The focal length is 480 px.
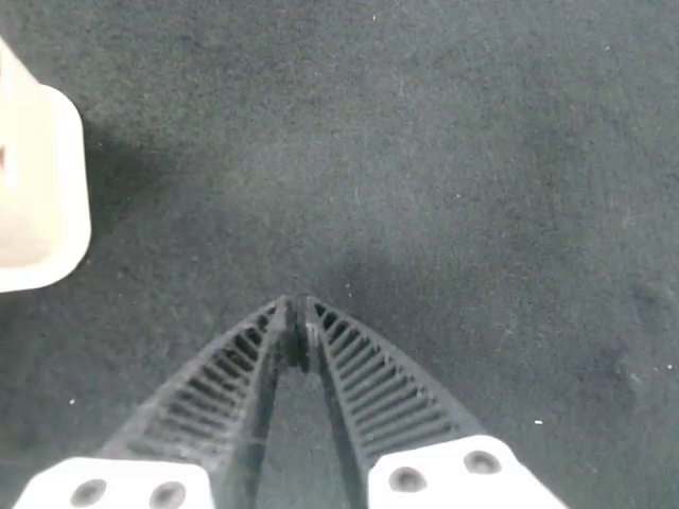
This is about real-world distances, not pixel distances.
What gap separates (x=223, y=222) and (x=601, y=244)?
0.14 metres

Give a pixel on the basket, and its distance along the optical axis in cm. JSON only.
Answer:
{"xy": [42, 191], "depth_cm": 16.2}

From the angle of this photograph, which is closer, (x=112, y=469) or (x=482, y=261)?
(x=112, y=469)

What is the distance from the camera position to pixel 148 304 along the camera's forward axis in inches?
6.37

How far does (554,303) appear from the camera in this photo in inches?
6.93

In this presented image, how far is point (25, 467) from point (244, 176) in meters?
0.12

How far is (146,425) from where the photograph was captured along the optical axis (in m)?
0.09

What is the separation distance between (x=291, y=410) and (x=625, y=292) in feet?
0.42

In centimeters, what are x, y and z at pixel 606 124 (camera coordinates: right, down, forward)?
(10.9, -4.9, 19.3)

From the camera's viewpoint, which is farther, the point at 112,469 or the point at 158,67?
the point at 158,67

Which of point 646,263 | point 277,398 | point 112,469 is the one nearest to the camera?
point 112,469

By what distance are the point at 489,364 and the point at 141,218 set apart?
0.431ft

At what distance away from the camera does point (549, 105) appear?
0.19 m

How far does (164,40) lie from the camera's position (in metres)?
0.18

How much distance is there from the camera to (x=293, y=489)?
15.5 cm

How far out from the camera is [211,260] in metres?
0.17

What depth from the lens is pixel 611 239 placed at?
0.602 feet

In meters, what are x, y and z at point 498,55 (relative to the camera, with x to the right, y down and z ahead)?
(0.066, -0.077, 0.193)
